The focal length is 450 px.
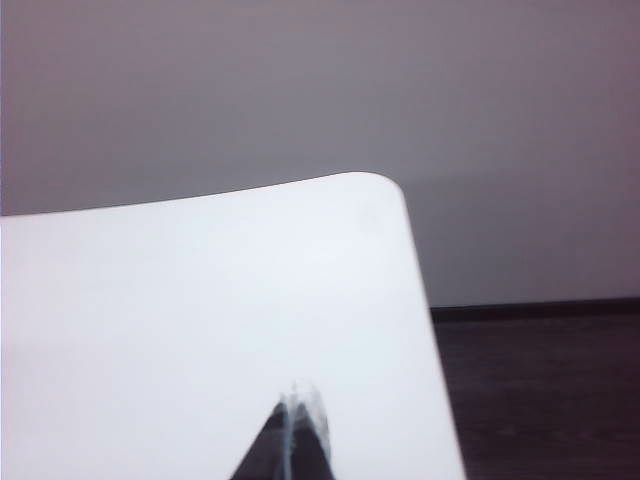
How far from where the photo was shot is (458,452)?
0.260 meters

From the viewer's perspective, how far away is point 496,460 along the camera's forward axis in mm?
933

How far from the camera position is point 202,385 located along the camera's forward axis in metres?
0.307

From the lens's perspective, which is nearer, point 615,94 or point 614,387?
point 615,94

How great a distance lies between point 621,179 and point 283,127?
0.626 m

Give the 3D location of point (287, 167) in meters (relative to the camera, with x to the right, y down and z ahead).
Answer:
(-0.071, -0.132, 0.844)

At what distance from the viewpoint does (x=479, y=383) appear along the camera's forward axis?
105.7cm

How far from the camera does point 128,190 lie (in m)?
0.890

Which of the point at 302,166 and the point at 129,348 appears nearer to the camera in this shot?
the point at 129,348

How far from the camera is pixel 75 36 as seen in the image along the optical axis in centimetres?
69.6

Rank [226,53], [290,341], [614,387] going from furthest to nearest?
[614,387]
[226,53]
[290,341]

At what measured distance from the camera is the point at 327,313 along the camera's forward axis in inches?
13.53

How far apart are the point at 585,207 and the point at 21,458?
0.941 meters

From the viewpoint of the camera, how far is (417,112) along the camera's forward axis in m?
0.762

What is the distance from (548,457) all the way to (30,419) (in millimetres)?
958

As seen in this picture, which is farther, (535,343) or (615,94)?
(535,343)

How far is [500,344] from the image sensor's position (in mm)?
1124

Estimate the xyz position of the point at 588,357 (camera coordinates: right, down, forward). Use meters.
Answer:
(0.617, 0.280, 1.074)

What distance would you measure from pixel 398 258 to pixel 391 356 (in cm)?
9.5

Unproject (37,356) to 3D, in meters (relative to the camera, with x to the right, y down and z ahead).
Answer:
(-0.215, 0.088, 0.340)

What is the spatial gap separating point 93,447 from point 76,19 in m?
0.646

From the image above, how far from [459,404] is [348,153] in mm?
623

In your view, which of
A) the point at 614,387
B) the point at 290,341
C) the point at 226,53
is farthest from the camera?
the point at 614,387
